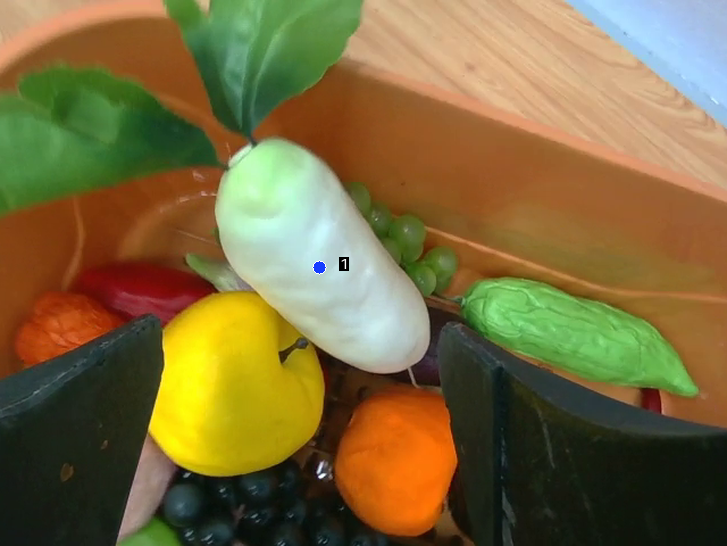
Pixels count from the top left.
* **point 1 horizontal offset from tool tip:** Right: 6 mm
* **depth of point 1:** 170 mm
